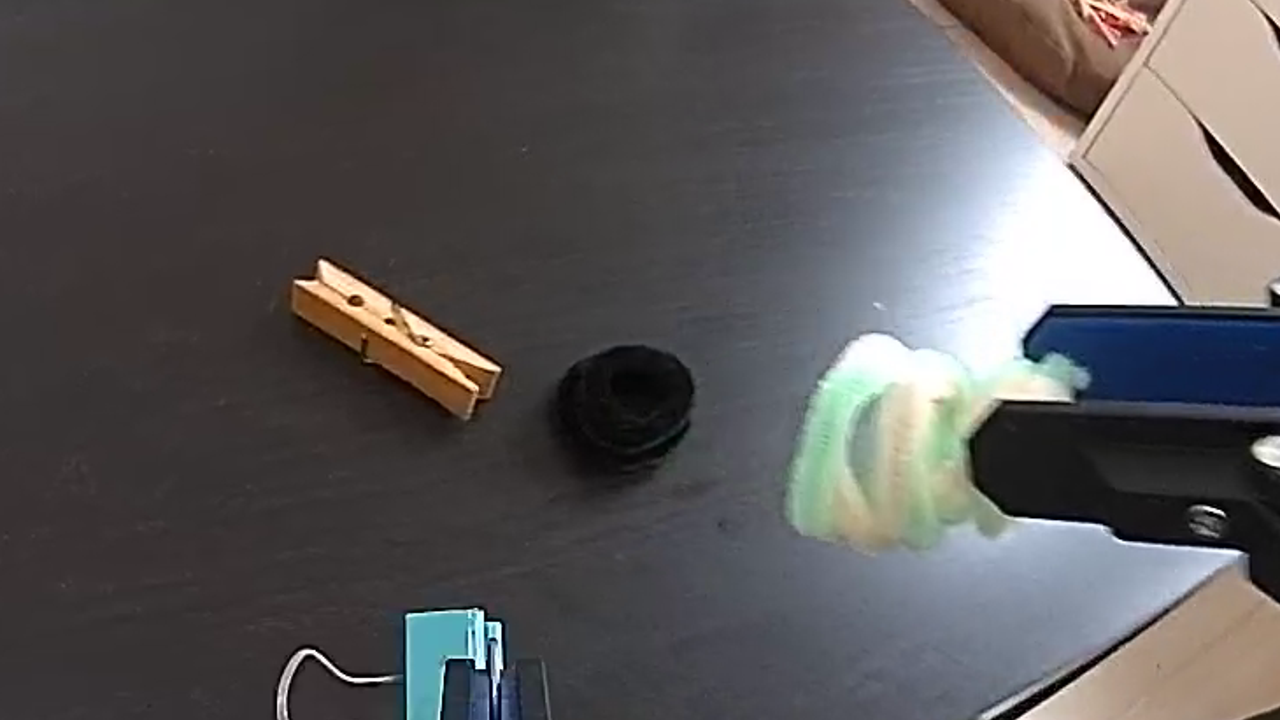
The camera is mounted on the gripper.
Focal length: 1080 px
> To pass between the wooden clothespin and the black chenille coil without going around either, which side of the black chenille coil should the fingers skim past, right or left?
Left.
> Would the test x < width / 2 evaluate to true for the wooden clothespin?
Yes.
